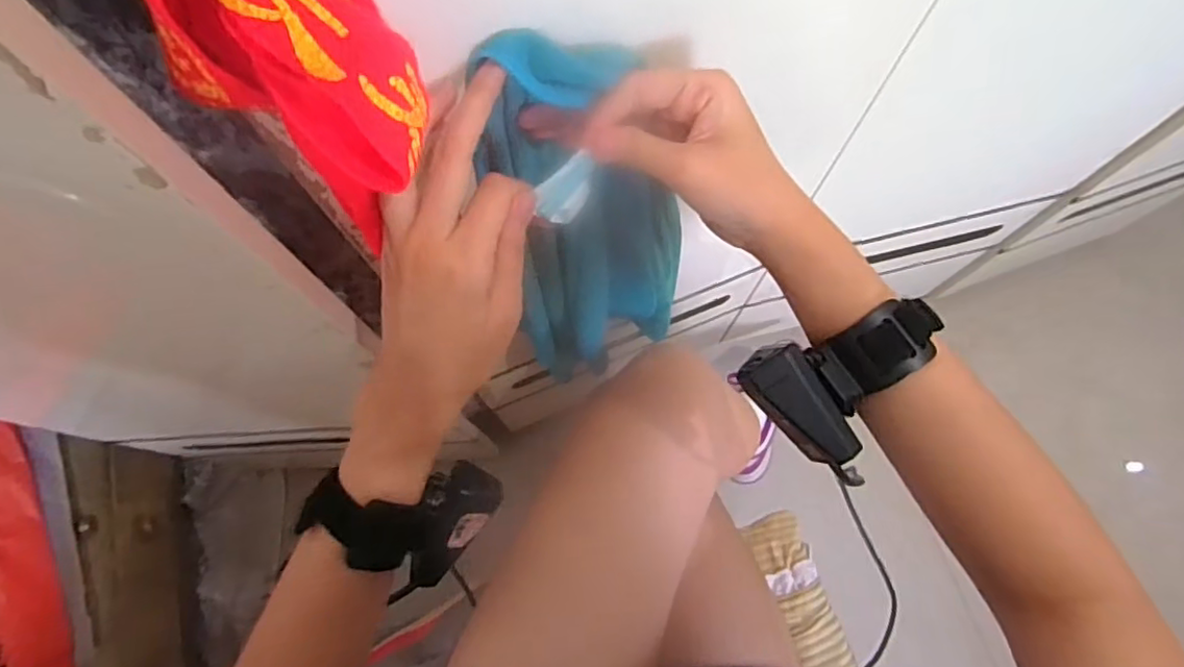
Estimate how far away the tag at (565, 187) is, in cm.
31.6
